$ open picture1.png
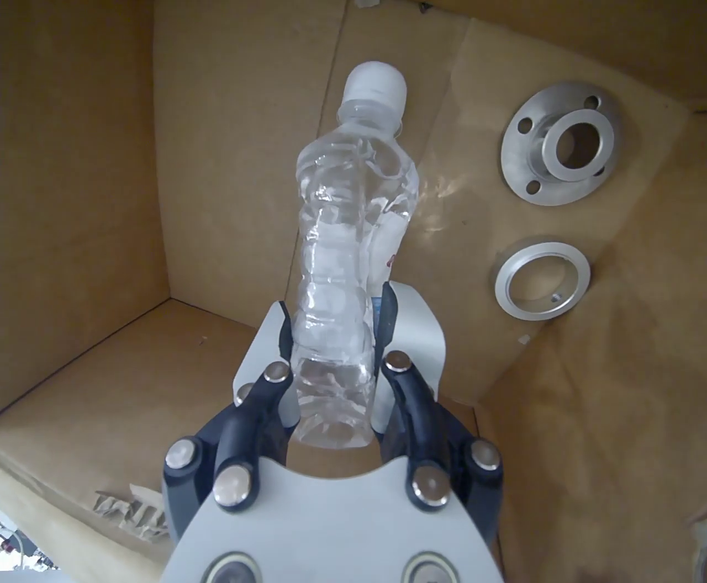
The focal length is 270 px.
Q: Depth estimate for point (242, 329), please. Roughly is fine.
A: Its depth is about 24 cm.
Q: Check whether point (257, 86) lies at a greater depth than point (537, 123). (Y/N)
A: Y.
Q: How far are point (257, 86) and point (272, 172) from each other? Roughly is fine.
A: Estimated: 5 cm.
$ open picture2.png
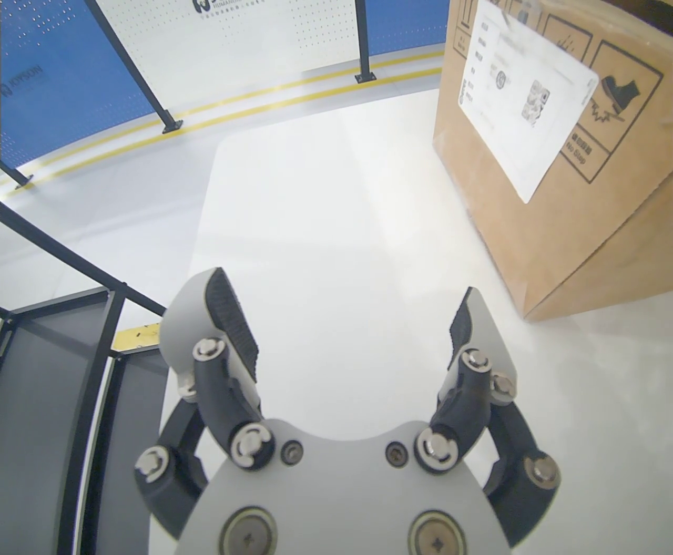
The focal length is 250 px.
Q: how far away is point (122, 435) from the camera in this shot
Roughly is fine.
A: Somewhere near 68 cm.
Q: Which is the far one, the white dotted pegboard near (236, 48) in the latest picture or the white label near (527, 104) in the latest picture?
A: I'd go with the white dotted pegboard.
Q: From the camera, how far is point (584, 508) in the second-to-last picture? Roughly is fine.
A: It's 11 cm away.
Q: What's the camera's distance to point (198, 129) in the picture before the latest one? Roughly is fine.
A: About 17 cm from the camera.
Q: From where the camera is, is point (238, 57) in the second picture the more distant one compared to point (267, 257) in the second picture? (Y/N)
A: Y.
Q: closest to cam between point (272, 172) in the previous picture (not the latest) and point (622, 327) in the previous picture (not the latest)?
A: Point (622, 327) in the previous picture (not the latest) is closer to the camera.
